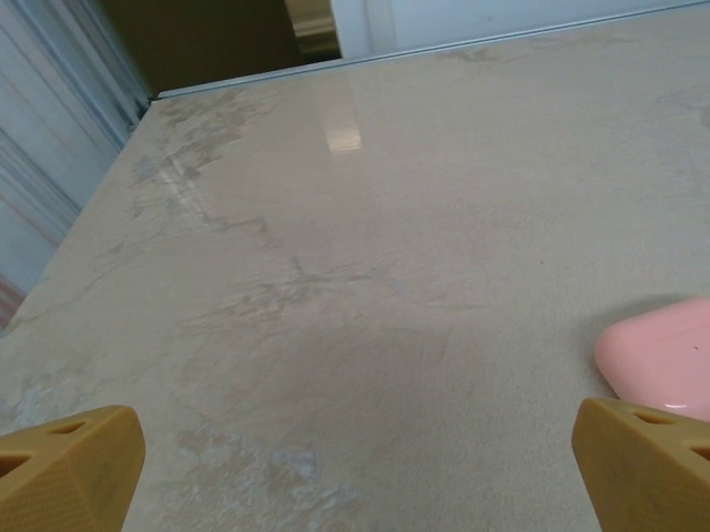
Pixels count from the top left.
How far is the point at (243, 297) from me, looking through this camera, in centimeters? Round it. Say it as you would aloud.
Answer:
twenty-six centimetres
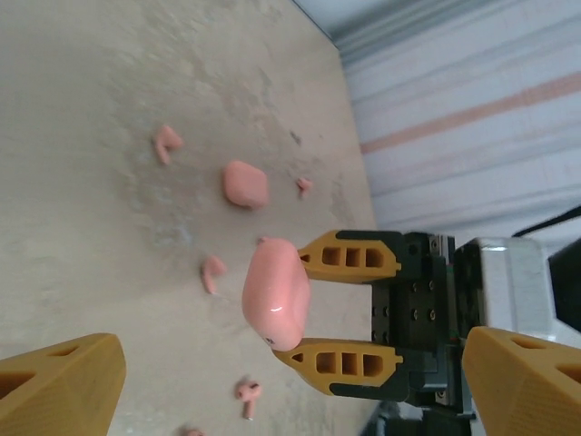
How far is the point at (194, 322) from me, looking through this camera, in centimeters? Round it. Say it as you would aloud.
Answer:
twenty-nine centimetres
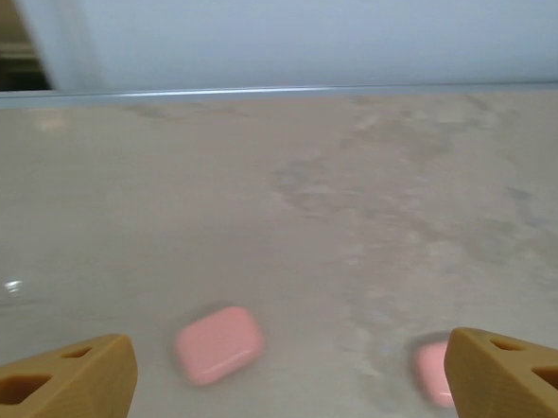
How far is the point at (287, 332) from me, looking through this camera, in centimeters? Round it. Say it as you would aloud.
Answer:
thirty centimetres
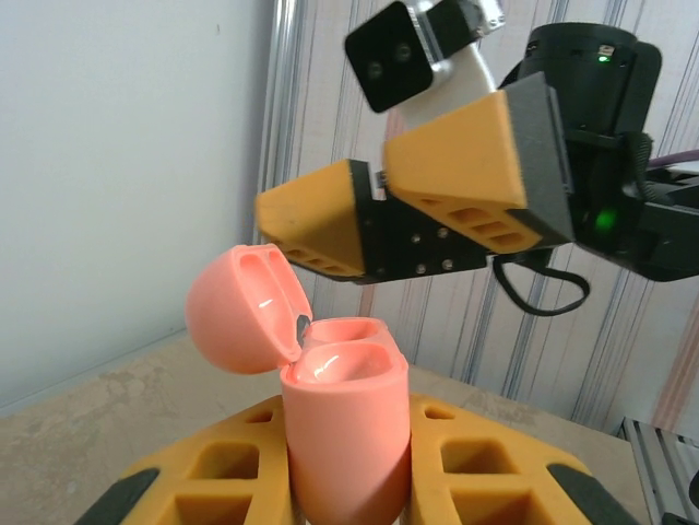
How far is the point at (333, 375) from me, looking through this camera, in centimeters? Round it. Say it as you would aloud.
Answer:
seven centimetres
